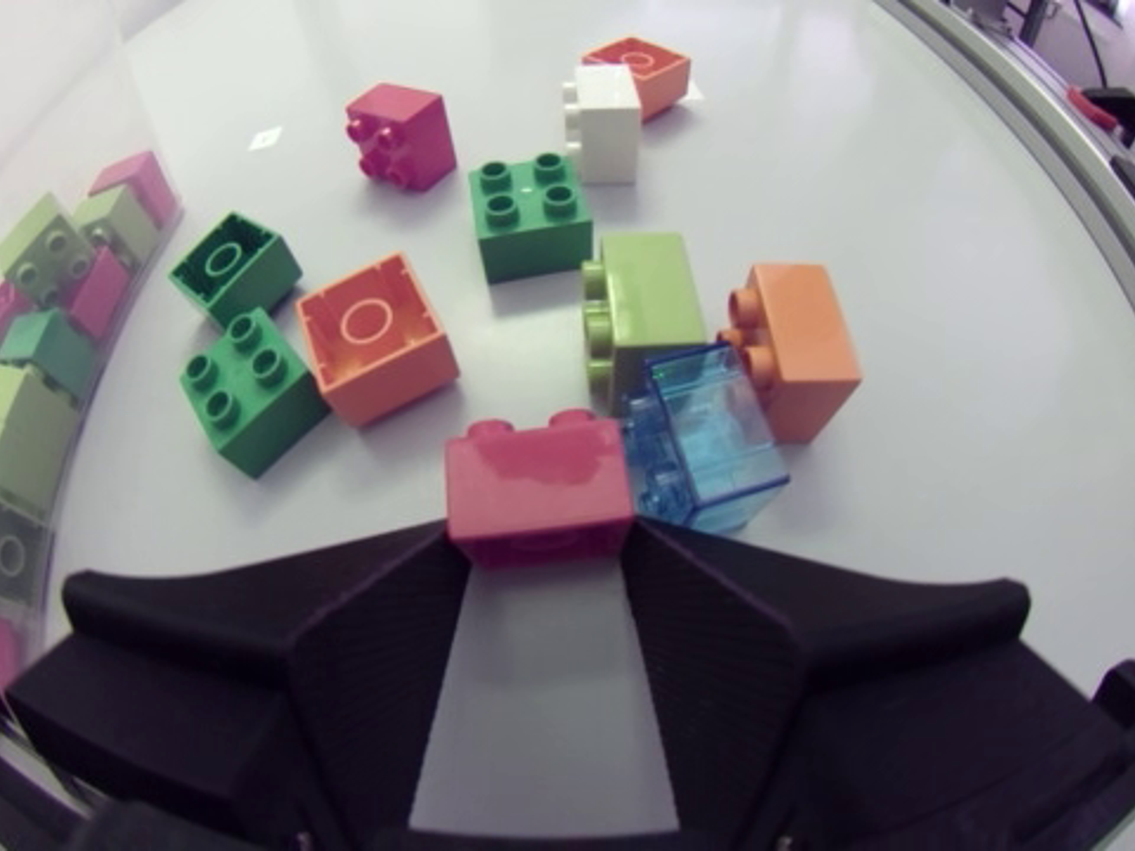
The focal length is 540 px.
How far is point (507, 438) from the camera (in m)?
0.10
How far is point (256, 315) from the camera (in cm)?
13.1
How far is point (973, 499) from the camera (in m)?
0.11
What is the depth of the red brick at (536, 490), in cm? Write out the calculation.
Real size ≈ 3.3 cm
Edges: (448, 500), (627, 480)
Size in the image = √((627 − 448)² + (500 − 480)²) = 180 px
Depth = focal length × real size ÷ size in the image = 540 × 3.3 ÷ 180 = 9.9 cm
